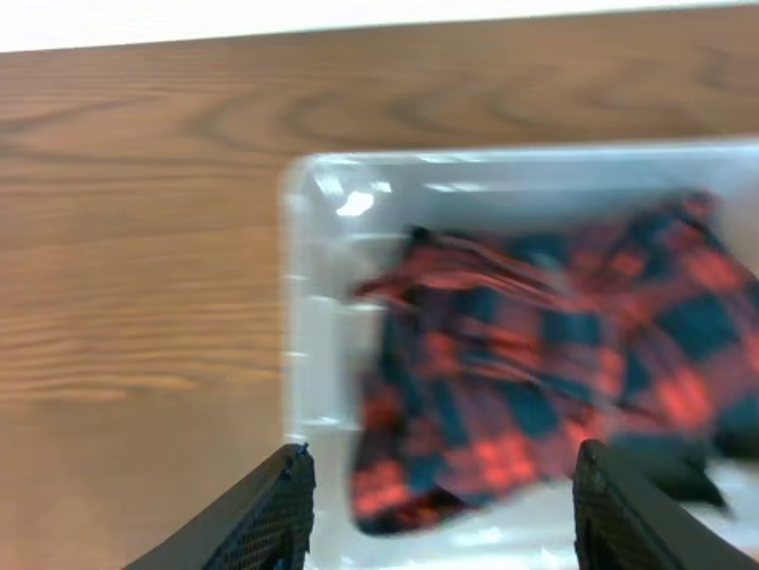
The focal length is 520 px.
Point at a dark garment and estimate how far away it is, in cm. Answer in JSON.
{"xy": [598, 331], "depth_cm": 35.3}
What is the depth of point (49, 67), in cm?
50.6
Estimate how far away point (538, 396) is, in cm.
32.4
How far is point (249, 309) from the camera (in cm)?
46.4
